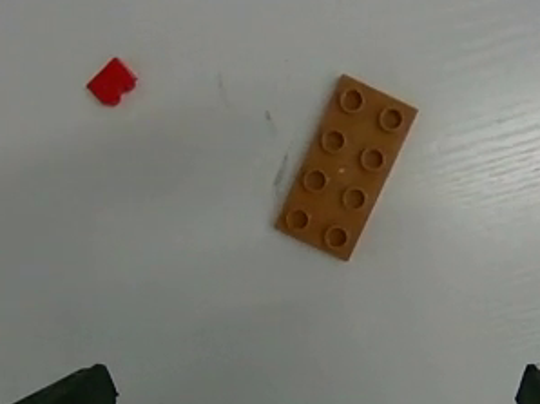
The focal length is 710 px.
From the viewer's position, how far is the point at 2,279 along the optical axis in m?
0.30

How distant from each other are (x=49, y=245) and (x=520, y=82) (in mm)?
197

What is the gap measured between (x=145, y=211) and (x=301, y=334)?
0.08 metres

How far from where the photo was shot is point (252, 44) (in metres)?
0.28

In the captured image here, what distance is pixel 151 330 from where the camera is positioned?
0.960ft

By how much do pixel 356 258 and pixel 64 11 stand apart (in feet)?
0.48

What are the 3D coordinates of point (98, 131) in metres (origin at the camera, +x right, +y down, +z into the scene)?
(-0.066, -0.027, 0.292)

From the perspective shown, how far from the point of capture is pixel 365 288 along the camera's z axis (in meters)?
0.28

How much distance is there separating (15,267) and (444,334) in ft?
0.58

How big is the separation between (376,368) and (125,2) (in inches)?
6.80

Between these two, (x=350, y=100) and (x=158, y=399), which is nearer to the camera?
(x=350, y=100)

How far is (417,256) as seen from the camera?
0.912 ft

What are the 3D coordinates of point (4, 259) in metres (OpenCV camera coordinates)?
(-0.107, 0.024, 0.299)

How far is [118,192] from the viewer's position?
0.29 metres

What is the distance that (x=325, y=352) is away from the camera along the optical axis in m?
0.28

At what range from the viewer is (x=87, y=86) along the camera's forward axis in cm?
28.8

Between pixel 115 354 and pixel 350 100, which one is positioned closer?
pixel 350 100

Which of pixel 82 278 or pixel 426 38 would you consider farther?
pixel 82 278

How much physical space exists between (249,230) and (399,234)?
0.196 ft

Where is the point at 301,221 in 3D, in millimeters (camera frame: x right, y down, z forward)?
(13, 8, 278)

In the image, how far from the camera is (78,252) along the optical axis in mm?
295
